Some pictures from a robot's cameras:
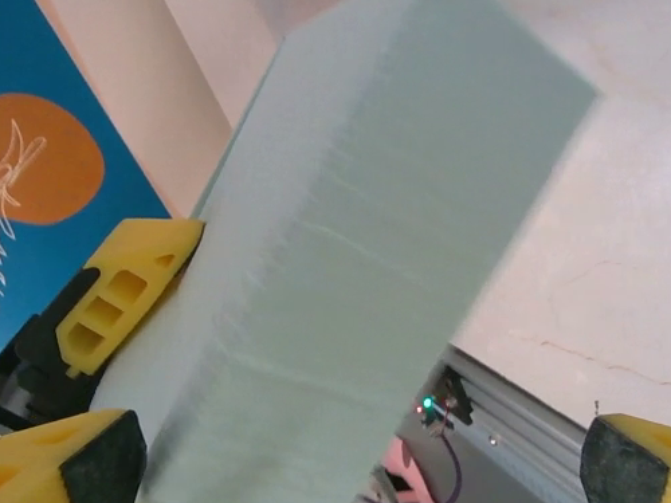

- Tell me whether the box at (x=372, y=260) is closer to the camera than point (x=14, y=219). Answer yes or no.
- yes
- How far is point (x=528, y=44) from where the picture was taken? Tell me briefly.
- Maybe 8.5 centimeters.
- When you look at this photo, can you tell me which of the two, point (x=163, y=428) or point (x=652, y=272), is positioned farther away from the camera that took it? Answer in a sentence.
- My answer is point (x=652, y=272).
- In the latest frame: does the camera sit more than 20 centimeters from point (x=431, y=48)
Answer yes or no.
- no
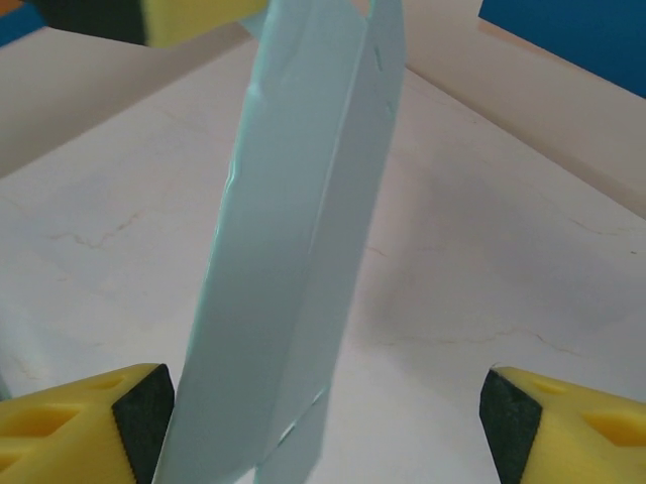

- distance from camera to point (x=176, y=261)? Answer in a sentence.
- Its depth is about 49.9 centimeters.
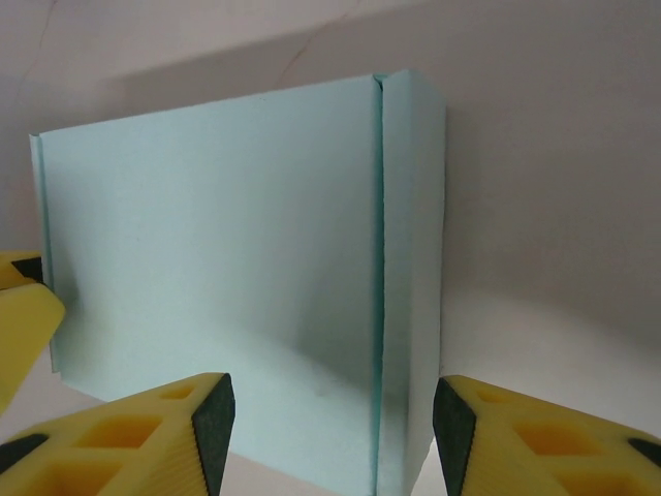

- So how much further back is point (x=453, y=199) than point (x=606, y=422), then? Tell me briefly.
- Around 5.2 centimeters, I think.
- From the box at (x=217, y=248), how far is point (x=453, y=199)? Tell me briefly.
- About 7.1 centimeters.
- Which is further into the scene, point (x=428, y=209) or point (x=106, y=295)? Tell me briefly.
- Looks like point (x=106, y=295).
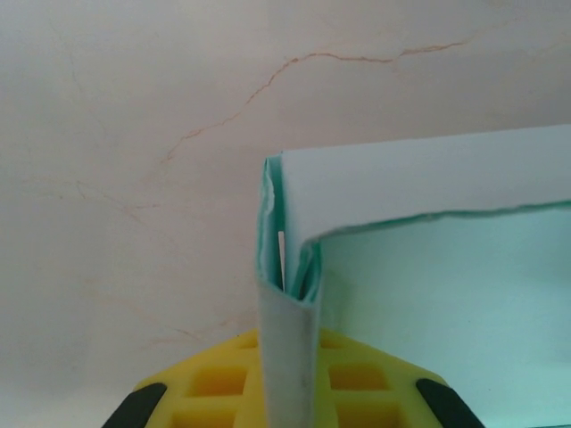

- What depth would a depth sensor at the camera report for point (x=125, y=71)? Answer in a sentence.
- It's 14.1 centimeters away.
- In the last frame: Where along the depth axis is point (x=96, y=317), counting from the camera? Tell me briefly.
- About 12.4 centimeters from the camera.
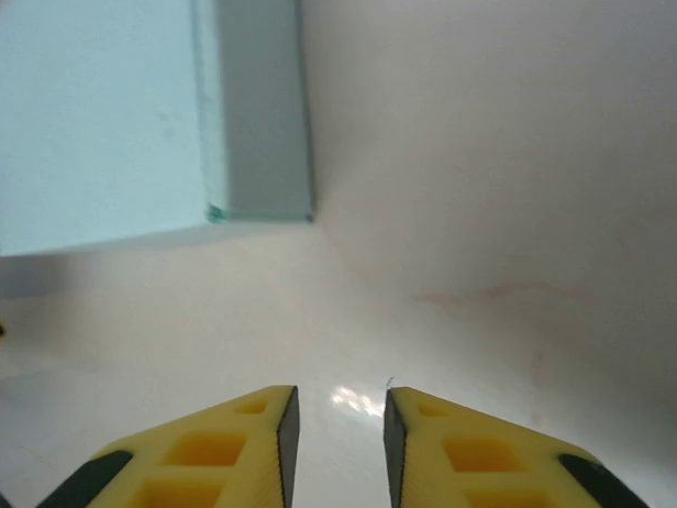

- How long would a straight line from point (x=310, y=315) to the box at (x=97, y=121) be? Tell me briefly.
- Approximately 9.5 centimeters.
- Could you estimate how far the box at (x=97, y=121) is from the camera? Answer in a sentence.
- Its depth is about 14.0 centimeters.
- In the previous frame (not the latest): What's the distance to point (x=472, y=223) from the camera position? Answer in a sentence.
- I'd estimate 13.1 centimeters.
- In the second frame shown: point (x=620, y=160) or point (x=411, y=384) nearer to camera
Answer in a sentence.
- Point (x=411, y=384) is closer.
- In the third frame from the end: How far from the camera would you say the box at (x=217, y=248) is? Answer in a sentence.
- That's 11.6 centimeters.
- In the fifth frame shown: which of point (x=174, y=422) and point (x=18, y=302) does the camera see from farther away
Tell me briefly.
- Looks like point (x=18, y=302).
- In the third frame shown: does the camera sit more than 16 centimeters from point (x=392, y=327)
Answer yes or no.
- no
